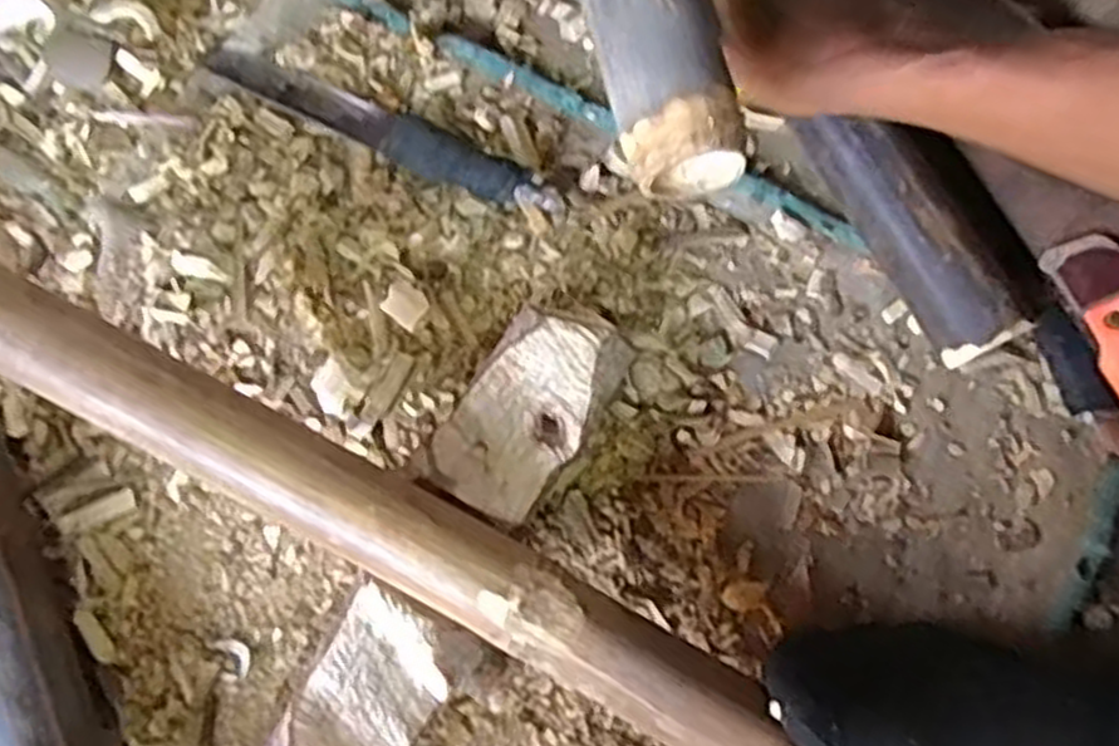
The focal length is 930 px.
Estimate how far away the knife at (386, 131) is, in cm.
62.9
